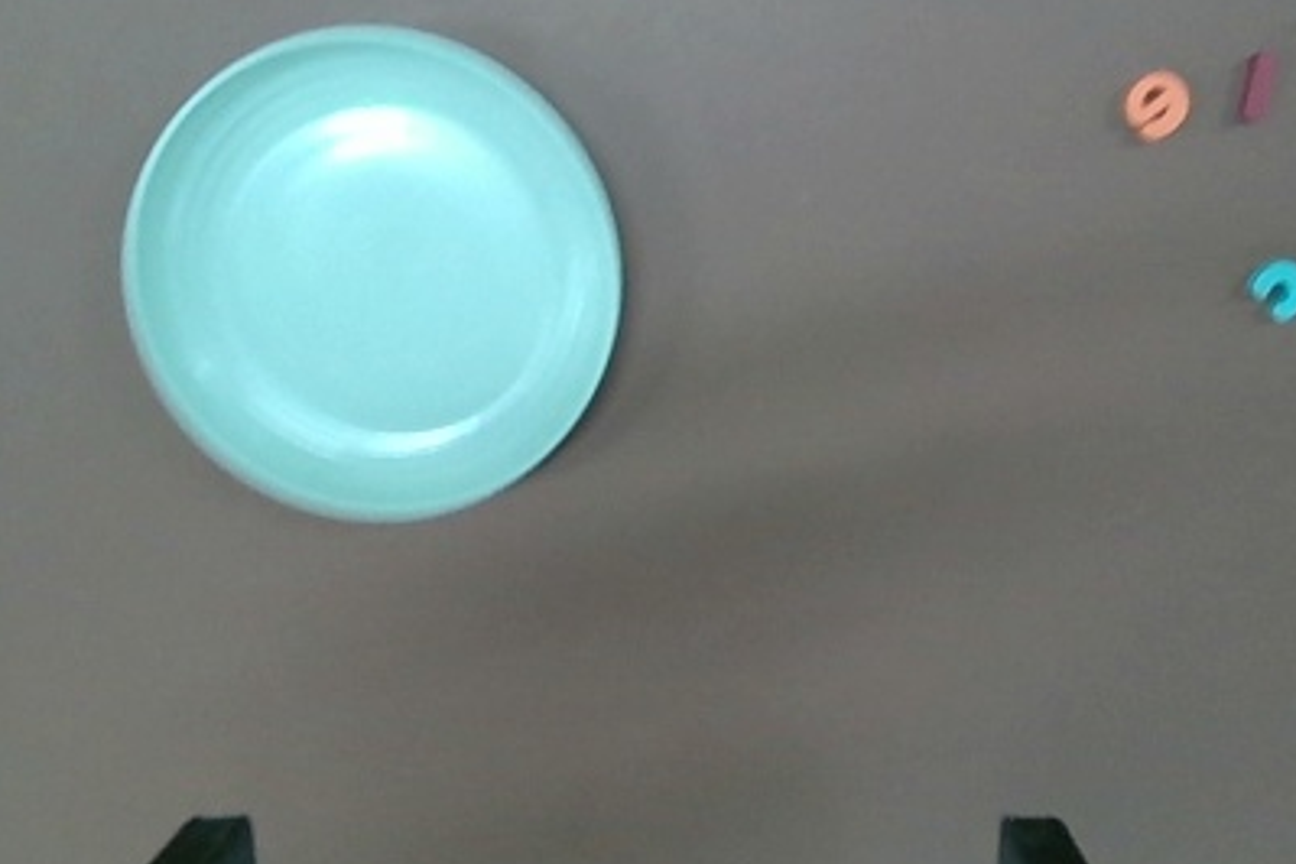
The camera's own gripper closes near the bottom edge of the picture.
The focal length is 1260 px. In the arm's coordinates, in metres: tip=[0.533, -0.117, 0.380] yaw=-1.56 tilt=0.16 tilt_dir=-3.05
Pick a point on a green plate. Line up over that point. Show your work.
Green plate: at (368, 248)
Going straight down, the gripper lands at: (671, 298)
Gap right in the picture ≈ -0.125 m
Gap up in the picture ≈ 0.025 m
Picture right, in the arm's axes = (cos(yaw), sin(yaw)) = (cos(-1.56), sin(-1.56)) = (0.011, -1.000)
Picture up, in the arm's axes = (-sin(yaw), cos(yaw)) = (1.000, 0.011)
Move = gap right · picture right + gap up · picture up = -0.125 · (0.011, -1.000) + 0.025 · (1.000, 0.011) = (0.024, 0.125) m
New position = tip + move = (0.533, -0.117) + (0.024, 0.125) = (0.557, 0.008) m
Distance to move = √(0.024² + 0.125²) = 0.127 m
Lined up before moving (within 0.02 m)? 0.127 ≥ 0.02, so no
